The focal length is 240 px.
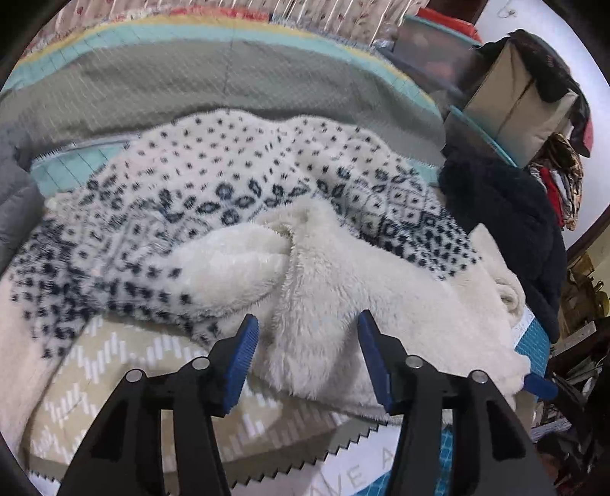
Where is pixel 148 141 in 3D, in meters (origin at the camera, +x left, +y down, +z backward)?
(0.194, -0.145, -0.218)

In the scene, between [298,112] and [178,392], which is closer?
[178,392]

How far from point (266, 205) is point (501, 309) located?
29.0cm

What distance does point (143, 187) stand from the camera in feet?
0.571

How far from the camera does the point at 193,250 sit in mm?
130

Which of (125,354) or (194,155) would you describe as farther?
(194,155)

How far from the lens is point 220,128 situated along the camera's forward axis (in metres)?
0.253

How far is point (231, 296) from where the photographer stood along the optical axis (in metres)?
0.127

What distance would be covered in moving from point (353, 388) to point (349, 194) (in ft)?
0.632

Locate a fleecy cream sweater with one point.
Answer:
[343, 275]

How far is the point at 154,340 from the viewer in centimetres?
13.2

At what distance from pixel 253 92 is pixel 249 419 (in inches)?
16.37

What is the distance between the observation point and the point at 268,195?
216 millimetres

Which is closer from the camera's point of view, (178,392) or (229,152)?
(178,392)

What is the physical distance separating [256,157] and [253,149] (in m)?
0.016

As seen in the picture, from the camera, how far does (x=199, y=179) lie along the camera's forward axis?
0.662 feet

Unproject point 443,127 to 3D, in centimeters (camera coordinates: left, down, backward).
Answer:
(-44.6, -42.0, -56.9)

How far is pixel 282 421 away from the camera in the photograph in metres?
0.134
